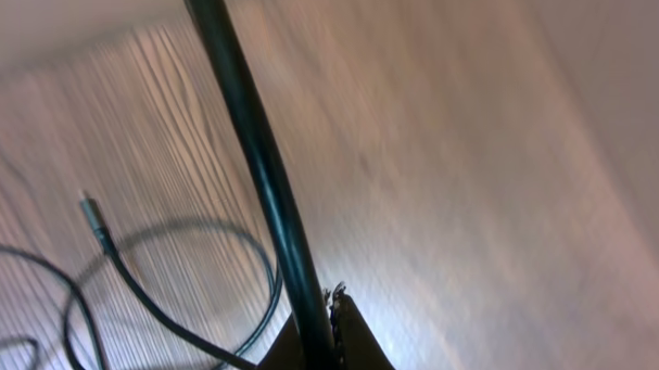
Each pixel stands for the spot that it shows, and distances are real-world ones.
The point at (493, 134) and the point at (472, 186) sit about 64 millimetres from each other.
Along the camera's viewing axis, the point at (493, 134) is 381 millimetres out.
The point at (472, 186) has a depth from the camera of 369 millimetres.
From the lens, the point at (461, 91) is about 384 millimetres away.
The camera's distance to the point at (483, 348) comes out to 344 millimetres.
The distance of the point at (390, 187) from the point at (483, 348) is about 184 millimetres.
